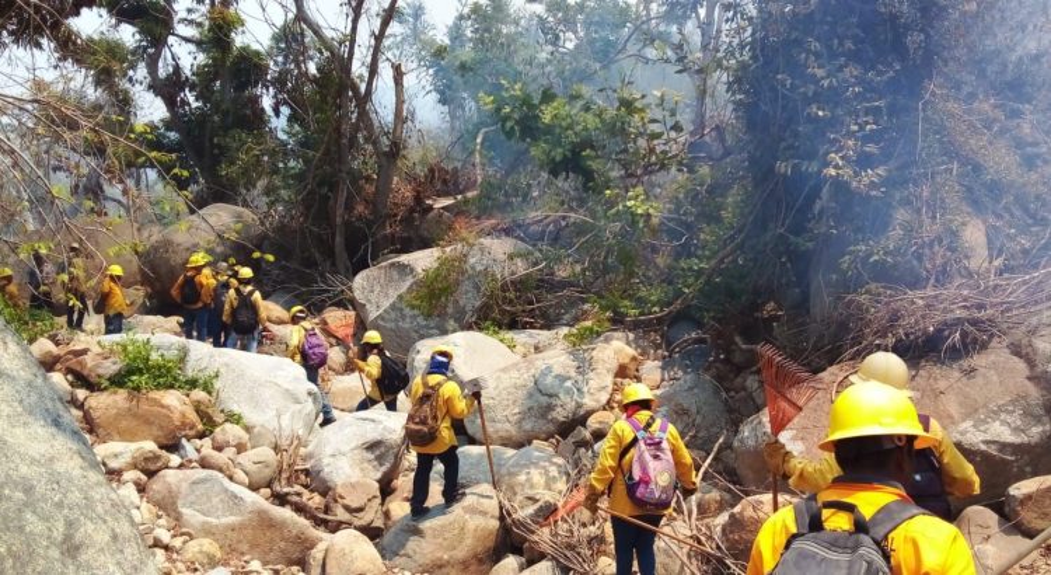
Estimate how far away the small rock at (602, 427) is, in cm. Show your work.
Endpoints: (617, 416), (592, 441)
Actual size ≈ 33.1 cm
Size in the image = √((617 − 592)² + (441 − 416)²) = 35 px
Focal length ≈ 910 px
Depth = focal length × actual size / size in the image = 910 × 33.1 / 35 = 860.6 cm
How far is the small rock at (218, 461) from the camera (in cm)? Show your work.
Endpoints: (198, 455), (234, 468)
Actual size ≈ 30.3 cm
Size in the image = √((234 − 198)² + (468 − 455)²) = 38 px
Depth = focal length × actual size / size in the image = 910 × 30.3 / 38 = 725.6 cm
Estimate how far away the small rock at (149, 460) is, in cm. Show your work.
Endpoints: (132, 461), (171, 461)
Actual size ≈ 29.7 cm
Size in the image = 171 − 132 = 39 px
Depth = focal length × actual size / size in the image = 910 × 29.7 / 39 = 693.0 cm
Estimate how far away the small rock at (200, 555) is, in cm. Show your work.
Endpoints: (178, 553), (222, 553)
Actual size ≈ 29.6 cm
Size in the image = 222 − 178 = 44 px
Depth = focal length × actual size / size in the image = 910 × 29.6 / 44 = 612.2 cm
